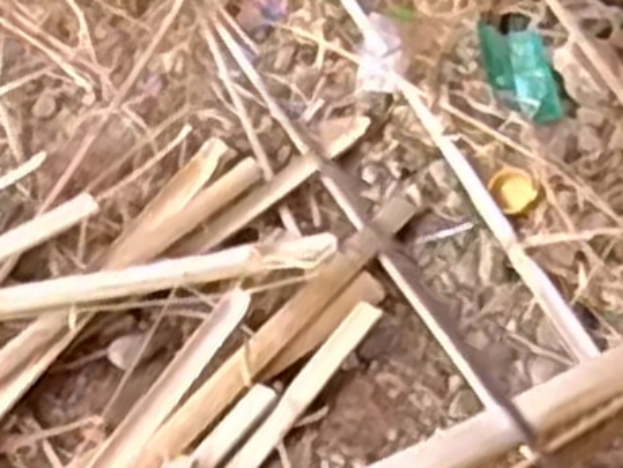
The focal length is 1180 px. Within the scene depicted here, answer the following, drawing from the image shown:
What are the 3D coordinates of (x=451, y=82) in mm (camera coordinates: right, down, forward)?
(125, -136, 1051)

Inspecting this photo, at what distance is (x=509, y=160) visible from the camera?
1.011m

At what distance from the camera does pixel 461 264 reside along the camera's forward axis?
98.5 centimetres

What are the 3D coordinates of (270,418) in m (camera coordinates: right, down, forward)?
(-0.031, 0.139, 0.896)

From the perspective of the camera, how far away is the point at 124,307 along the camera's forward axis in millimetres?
963

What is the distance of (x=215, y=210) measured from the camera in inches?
39.94

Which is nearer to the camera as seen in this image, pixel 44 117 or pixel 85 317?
pixel 85 317

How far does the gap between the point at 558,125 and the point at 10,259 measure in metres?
0.478

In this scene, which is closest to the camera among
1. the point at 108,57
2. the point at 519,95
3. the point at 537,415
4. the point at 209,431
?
the point at 537,415

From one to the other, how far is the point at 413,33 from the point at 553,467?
16.78 inches

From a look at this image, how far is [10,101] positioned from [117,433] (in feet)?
1.267

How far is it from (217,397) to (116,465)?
0.291 feet

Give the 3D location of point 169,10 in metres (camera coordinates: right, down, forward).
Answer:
(-0.135, -0.214, 1.151)

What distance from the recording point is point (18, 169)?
1087mm

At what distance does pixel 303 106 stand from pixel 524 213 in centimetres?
23.8

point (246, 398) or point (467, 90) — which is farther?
point (467, 90)

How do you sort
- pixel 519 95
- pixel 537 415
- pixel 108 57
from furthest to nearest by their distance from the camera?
pixel 108 57 → pixel 519 95 → pixel 537 415

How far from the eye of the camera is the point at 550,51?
1051 millimetres

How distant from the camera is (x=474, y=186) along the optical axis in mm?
1007

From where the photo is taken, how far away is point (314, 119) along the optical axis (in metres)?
1.080

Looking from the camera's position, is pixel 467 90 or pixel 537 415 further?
pixel 467 90

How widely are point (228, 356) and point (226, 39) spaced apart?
34.9 centimetres

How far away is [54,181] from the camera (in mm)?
1076
